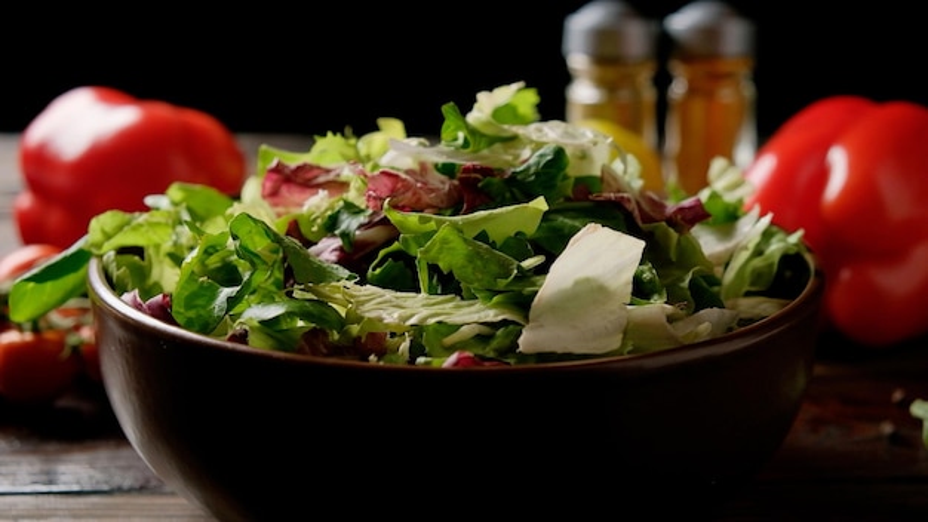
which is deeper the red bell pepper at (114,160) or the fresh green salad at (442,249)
red bell pepper
